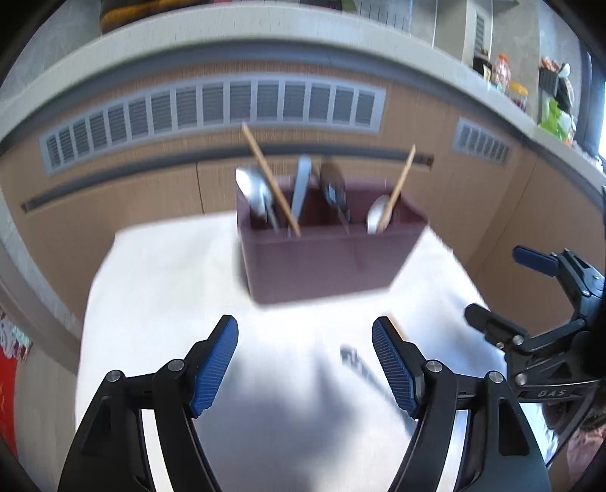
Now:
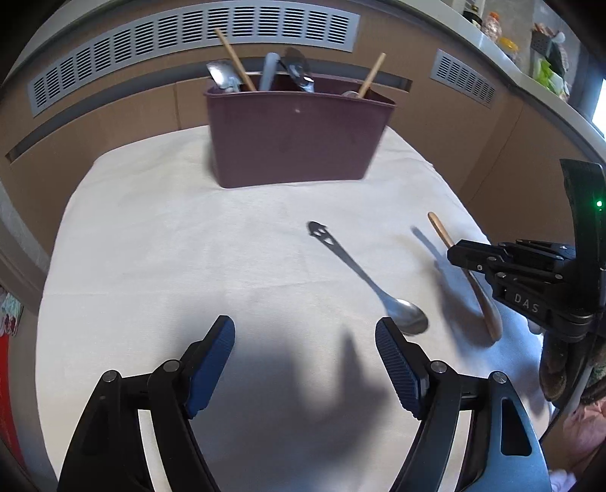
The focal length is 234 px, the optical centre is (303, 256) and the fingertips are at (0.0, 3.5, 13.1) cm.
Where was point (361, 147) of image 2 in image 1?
[391, 266]
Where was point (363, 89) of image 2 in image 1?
[392, 198]
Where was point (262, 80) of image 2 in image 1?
[294, 195]
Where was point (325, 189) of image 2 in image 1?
[354, 307]
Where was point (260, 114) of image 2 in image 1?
[295, 255]
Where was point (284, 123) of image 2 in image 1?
[320, 261]
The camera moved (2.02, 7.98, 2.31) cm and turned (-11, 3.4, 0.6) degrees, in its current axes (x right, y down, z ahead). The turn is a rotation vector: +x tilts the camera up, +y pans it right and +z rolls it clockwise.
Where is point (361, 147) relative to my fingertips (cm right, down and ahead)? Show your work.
Match in image 1: (391, 266)
Lens distortion: too large to triangulate
Depth by eye ~ 22.8 cm
Right of the camera ~ 6.3 cm
Down from the camera ~ -11.8 cm
Offset = (right, down, depth) - fingertips = (6.3, -11.8, 22.8) - (0.0, 3.5, 13.1) = (6.3, -15.3, 9.7) cm
Between the fingers? no
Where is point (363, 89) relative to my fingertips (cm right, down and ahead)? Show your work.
Match in image 1: (392, 198)
Lens distortion: too large to triangulate
Depth by eye ~ 22.1 cm
Right of the camera ~ 7.1 cm
Down from the camera ~ -20.1 cm
Offset = (right, down, depth) - fingertips = (7.1, -20.1, 22.1) - (0.0, 3.5, 13.1) = (7.1, -23.6, 9.0) cm
Between the fingers? no
